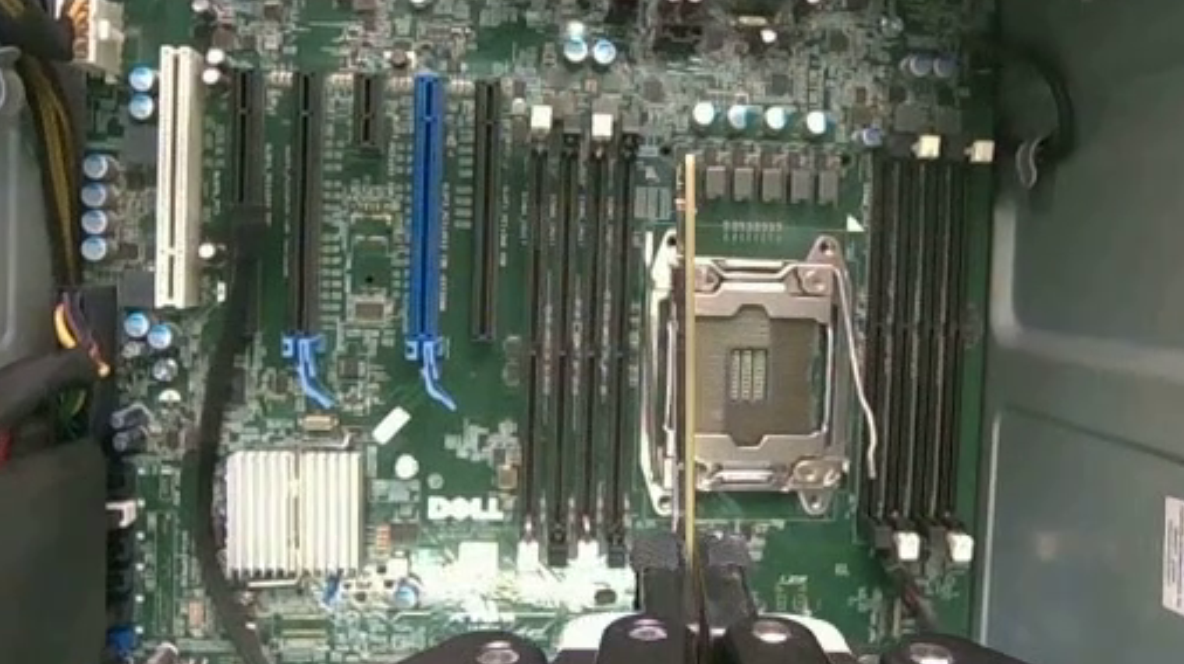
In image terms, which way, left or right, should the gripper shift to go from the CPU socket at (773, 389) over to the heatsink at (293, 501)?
left

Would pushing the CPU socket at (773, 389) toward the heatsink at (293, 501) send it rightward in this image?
no

